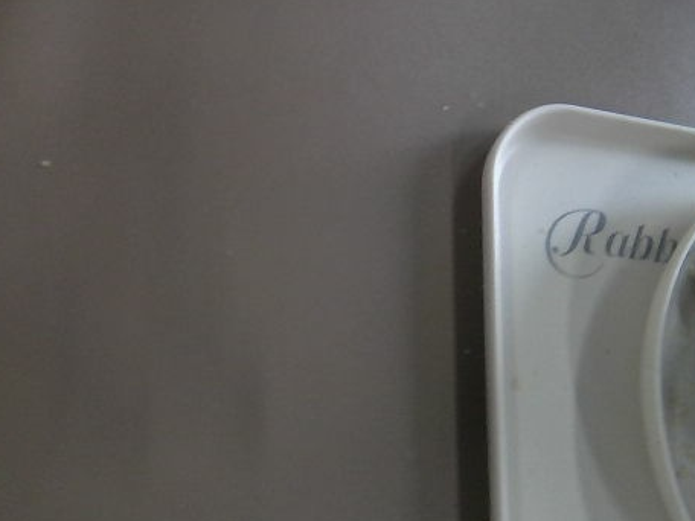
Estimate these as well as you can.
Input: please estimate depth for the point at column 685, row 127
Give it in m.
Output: 0.285
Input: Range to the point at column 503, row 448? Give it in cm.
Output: 23.9
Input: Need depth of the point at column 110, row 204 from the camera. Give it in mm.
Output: 221
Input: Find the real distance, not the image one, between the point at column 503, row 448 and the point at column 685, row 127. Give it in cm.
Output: 15.1
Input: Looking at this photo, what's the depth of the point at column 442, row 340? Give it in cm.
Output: 24.6
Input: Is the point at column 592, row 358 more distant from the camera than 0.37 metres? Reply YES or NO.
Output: NO
